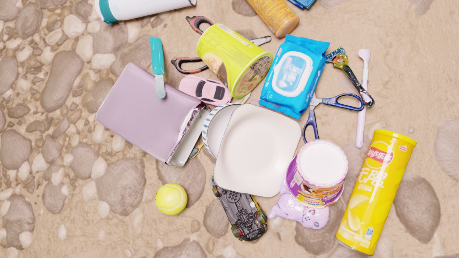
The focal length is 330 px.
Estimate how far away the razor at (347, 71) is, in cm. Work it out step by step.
Edges: (335, 49), (370, 107)
Actual span across the line of sight ~ 12.7 cm
Span in the image = sqrt((370 - 335)**2 + (107 - 49)**2) = 68 px
Distance = focal length * actual span / span in the image = 330 * 12.7 / 68 = 61.6 cm
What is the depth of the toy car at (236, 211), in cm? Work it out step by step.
Edges: (212, 176), (242, 241)
Actual span across the line of sight ~ 14.2 cm
Span in the image = sqrt((242 - 212)**2 + (241 - 176)**2) = 72 px
Distance = focal length * actual span / span in the image = 330 * 14.2 / 72 = 65.1 cm
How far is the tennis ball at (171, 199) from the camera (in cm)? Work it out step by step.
Edges: (155, 199), (187, 199)
Actual span across the line of sight ~ 6.7 cm
Span in the image = 187 - 155 = 32 px
Distance = focal length * actual span / span in the image = 330 * 6.7 / 32 = 69.1 cm
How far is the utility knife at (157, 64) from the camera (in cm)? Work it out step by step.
Edges: (155, 37), (162, 98)
Actual span across the line of sight ~ 12.9 cm
Span in the image = sqrt((162 - 155)**2 + (98 - 37)**2) = 61 px
Distance = focal length * actual span / span in the image = 330 * 12.9 / 61 = 69.8 cm
